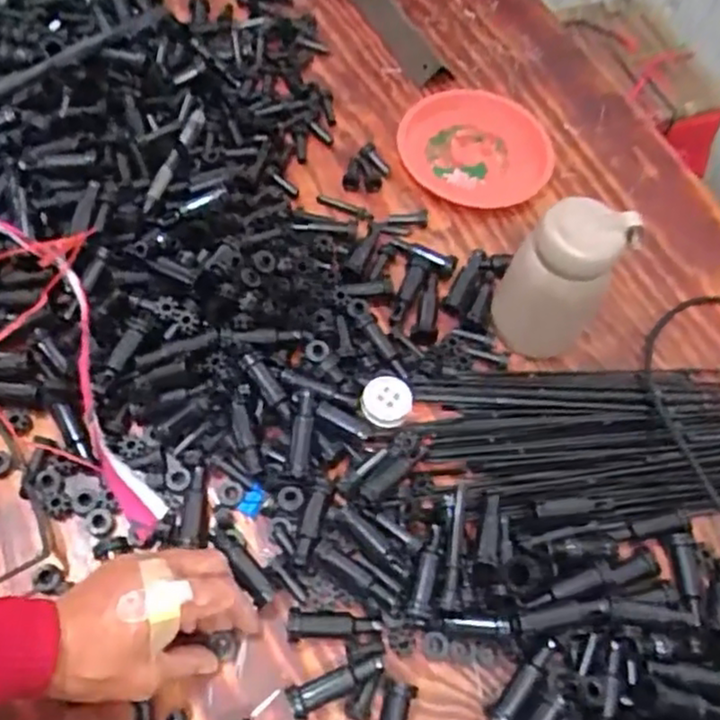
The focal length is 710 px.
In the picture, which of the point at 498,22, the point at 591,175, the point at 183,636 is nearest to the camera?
the point at 183,636

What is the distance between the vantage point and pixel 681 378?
645 millimetres

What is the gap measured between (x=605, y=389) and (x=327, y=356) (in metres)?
0.245

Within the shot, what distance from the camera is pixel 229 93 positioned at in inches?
30.26

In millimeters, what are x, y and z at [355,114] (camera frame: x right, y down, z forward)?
(-5, -272, 791)

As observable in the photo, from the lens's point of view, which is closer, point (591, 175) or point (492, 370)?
point (492, 370)

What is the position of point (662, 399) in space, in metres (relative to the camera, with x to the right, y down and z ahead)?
(0.264, 0.034, 0.623)

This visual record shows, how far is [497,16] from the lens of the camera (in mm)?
907

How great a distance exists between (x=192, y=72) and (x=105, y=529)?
46.6 centimetres

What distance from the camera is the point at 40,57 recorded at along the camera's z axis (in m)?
0.691

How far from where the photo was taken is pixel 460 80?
2.735ft

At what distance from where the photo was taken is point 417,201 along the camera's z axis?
0.729m

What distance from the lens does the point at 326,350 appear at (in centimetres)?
59.7

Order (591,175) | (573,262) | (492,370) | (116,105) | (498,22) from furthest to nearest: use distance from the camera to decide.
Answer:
(498,22) → (591,175) → (116,105) → (492,370) → (573,262)

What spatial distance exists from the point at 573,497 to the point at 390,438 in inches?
5.92

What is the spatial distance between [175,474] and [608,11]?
4.502 feet

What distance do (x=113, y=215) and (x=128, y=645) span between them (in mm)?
365

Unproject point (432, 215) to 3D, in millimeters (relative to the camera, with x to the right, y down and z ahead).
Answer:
(73, -146, 720)

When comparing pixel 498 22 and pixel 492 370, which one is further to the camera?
pixel 498 22

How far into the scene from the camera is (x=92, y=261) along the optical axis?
59.4 cm

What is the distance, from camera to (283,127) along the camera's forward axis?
756 mm

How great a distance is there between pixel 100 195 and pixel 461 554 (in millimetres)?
423
